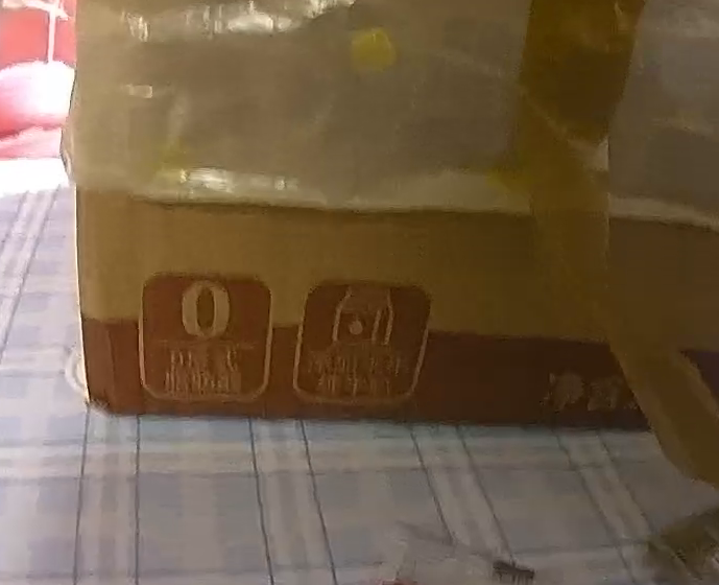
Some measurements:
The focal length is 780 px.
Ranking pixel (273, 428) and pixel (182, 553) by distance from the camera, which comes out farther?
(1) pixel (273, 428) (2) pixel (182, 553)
(1)

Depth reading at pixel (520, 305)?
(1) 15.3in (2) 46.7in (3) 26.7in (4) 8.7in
(4)

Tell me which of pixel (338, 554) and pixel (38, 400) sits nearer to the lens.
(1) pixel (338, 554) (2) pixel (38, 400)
(1)

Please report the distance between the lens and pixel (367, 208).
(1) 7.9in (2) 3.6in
(1)

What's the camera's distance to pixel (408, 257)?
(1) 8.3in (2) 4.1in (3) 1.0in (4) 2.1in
(1)

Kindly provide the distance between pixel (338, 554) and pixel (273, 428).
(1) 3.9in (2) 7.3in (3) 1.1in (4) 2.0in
(4)

